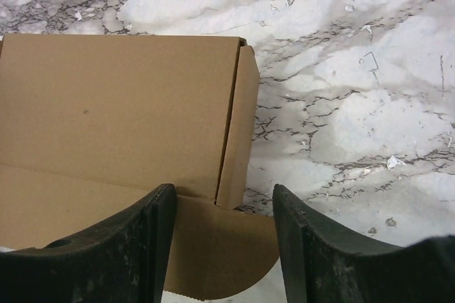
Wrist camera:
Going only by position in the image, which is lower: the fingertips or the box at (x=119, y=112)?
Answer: the fingertips
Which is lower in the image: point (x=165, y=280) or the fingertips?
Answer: point (x=165, y=280)
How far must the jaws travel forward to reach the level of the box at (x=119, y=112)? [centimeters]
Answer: 4.4
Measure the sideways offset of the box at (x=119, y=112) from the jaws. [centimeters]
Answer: 6.3 to the left
